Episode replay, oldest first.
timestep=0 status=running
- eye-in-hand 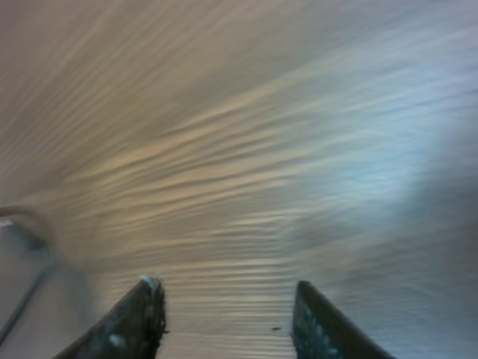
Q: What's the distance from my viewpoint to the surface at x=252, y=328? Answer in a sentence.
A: The depth is 18.2cm.
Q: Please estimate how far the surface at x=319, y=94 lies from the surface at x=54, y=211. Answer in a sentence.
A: They're about 23.7cm apart.
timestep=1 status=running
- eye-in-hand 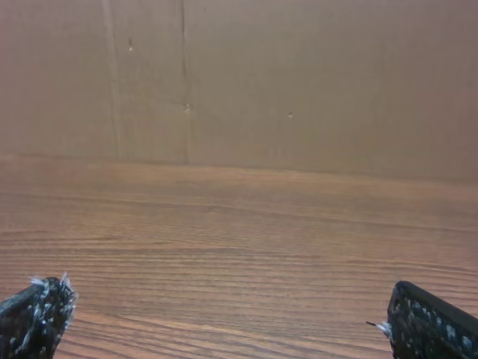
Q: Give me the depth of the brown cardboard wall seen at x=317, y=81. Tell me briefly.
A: Roughly 56.2cm.
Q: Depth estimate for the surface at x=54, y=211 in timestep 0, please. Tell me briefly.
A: Somewhere near 27.1cm.
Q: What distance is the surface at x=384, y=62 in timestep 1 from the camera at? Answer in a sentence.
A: I'd estimate 53.8cm.
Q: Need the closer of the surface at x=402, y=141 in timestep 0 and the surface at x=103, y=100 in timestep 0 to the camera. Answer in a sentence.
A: The surface at x=402, y=141 in timestep 0 is in front.
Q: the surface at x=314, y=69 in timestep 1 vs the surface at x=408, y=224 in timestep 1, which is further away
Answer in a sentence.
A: The surface at x=314, y=69 in timestep 1 sits farther back.
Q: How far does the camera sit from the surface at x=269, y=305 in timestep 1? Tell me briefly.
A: Depth: 33.0cm.
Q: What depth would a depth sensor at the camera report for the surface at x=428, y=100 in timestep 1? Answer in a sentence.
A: I'd say 55.4cm.
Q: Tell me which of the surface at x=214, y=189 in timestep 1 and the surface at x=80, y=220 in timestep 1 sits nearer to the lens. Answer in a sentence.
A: The surface at x=80, y=220 in timestep 1 is in front.
